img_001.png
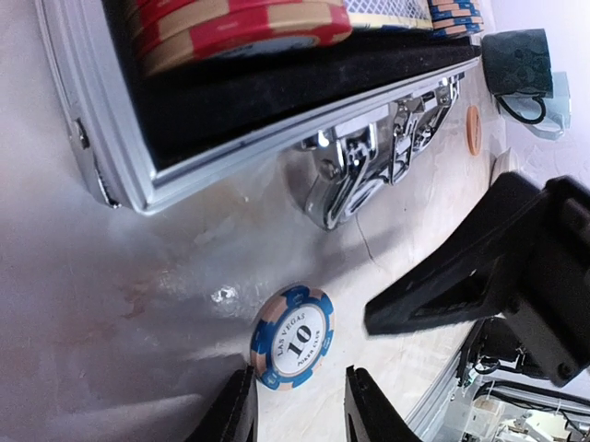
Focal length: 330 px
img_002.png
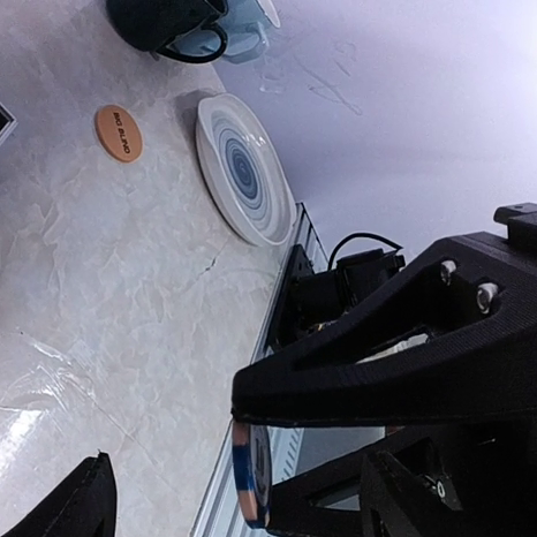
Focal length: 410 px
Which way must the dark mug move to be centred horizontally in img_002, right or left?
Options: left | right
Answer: right
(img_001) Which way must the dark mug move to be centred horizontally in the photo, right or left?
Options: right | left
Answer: left
